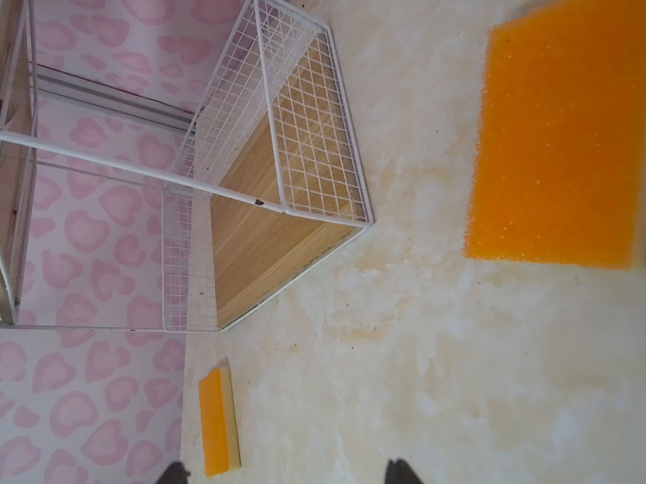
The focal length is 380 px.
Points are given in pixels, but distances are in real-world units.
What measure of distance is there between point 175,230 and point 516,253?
0.676 m

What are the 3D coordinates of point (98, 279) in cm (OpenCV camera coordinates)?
(-41.1, 6.5, 63.9)

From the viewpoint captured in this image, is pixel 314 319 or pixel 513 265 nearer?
pixel 513 265

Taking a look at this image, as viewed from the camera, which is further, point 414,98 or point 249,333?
point 249,333

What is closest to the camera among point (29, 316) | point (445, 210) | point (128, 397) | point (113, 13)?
point (445, 210)

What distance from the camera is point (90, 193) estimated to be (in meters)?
0.651

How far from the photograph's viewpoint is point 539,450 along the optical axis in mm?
188

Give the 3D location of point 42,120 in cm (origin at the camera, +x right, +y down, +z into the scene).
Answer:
(-49.2, -19.9, 61.9)

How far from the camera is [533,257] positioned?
18.4 cm

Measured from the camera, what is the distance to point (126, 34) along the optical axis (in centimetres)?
54.2

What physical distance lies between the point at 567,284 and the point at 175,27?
56.3 cm

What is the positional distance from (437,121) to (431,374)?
0.504 feet

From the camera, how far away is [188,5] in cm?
50.1

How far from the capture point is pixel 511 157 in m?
0.198

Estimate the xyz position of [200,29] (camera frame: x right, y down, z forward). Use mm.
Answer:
(-179, -283, 541)

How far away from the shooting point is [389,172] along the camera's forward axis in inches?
11.38

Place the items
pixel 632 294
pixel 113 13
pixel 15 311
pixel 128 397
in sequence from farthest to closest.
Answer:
pixel 128 397 > pixel 113 13 > pixel 15 311 > pixel 632 294

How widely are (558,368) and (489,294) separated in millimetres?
47

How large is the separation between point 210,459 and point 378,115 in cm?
42.3

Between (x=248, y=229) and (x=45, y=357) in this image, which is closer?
(x=248, y=229)

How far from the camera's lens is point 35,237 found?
0.591 m

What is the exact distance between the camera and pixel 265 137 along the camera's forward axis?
43.0 cm

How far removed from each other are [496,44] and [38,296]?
0.705m
